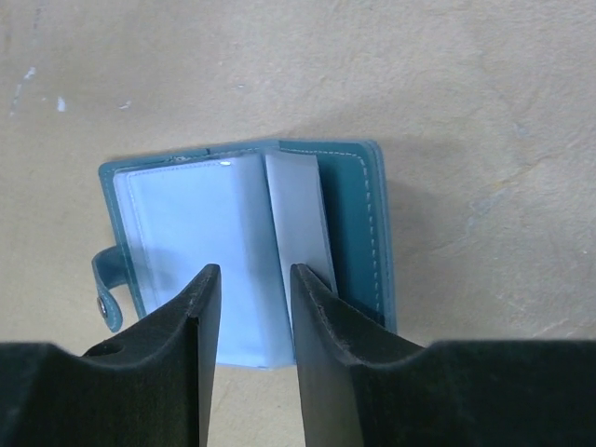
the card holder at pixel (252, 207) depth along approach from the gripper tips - 1.5 centimetres
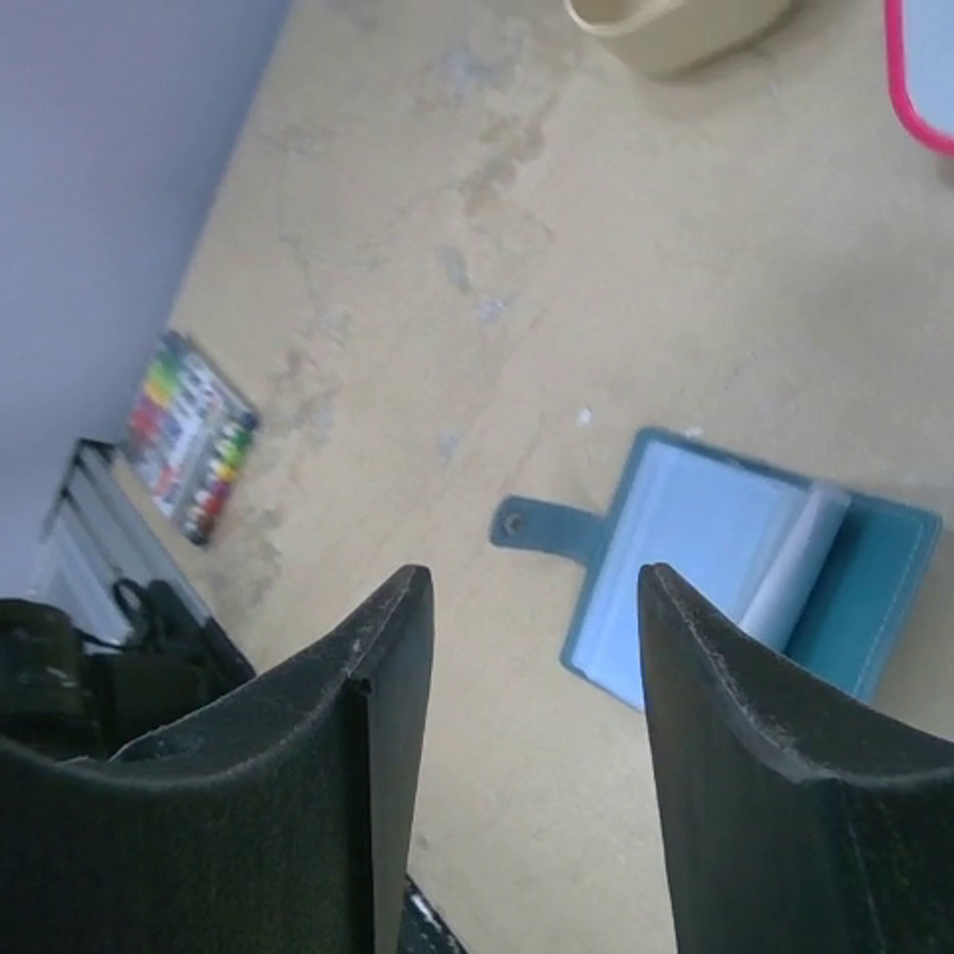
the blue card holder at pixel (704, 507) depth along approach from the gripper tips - 11.2 centimetres
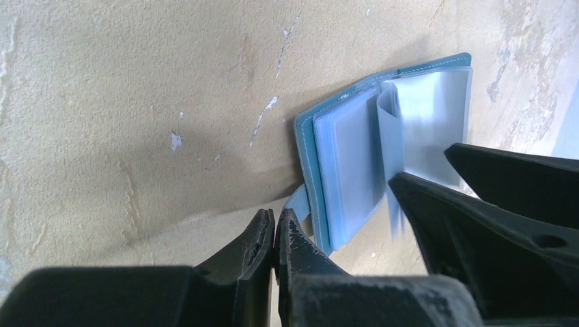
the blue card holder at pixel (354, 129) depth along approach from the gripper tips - 5.9 centimetres
